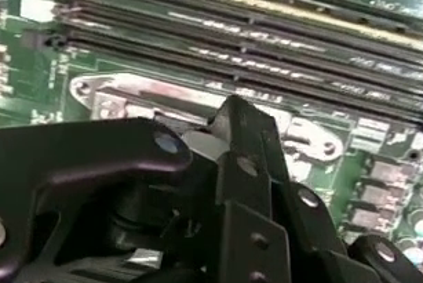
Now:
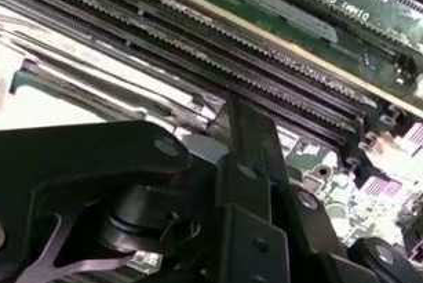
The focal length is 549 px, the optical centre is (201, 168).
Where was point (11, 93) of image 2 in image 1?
hidden
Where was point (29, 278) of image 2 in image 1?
on the gripper
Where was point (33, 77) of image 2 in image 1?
hidden
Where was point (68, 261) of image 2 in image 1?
on the gripper
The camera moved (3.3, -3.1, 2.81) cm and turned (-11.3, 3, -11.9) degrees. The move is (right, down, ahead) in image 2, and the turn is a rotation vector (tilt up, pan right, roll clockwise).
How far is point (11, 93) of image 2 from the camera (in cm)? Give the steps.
Same point in image 1: hidden, so can't triangulate
Depth ≈ 16.7 cm
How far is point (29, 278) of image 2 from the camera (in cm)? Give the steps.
Same point in image 1: it moves with the camera, so can't triangulate
Depth ≈ 9.2 cm
